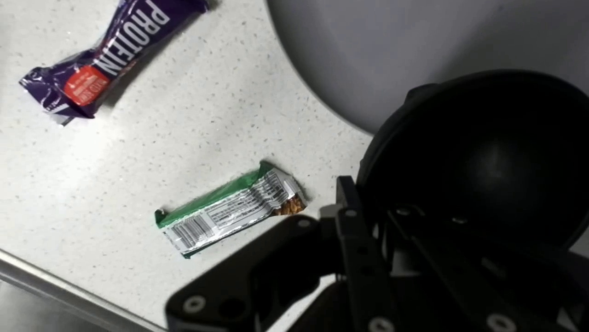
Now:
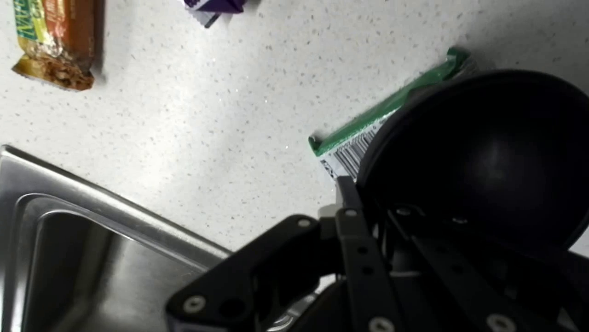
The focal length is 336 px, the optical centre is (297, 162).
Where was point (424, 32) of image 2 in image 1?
[242, 146]
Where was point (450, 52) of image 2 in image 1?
[260, 162]
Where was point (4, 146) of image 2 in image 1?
out of view
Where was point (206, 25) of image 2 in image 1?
[63, 122]
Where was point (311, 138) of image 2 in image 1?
[159, 211]
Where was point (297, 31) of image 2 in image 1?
[144, 132]
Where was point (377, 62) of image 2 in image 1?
[208, 162]
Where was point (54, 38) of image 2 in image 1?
out of view
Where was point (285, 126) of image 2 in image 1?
[138, 199]
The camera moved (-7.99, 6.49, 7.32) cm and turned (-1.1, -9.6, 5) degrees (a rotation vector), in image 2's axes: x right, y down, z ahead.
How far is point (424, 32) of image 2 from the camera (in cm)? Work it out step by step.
Match in image 1: (242, 146)
Lens distortion: small
Corrected for the turn = (242, 146) rotated by (1.1, 9.6, -5) degrees = (297, 142)
Shift in x = 297 - 424 = -127 px
Pixels from centre = 297 - 297 = 0 px
Depth = (focal length * move right - pixels from centre * move ahead) / shift = (336 * (-7.99) - 0 * 7.32) / (-127) = (-2684.64 - 0) / (-127) = -2684.64 / (-127) = 21.1 cm
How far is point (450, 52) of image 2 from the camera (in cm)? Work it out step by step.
Match in image 1: (260, 162)
Lens distortion: small
Corrected for the turn = (260, 162) rotated by (1.1, 9.6, -5) degrees = (316, 156)
Shift in x = 316 - 450 = -134 px
Pixels from centre = 316 - 297 = 19 px
Depth = (focal length * move right - pixels from centre * move ahead) / shift = (336 * (-7.99) - 19 * 7.32) / (-134) = (-2684.64 - 139.08) / (-134) = -2823.72 / (-134) = 21.1 cm
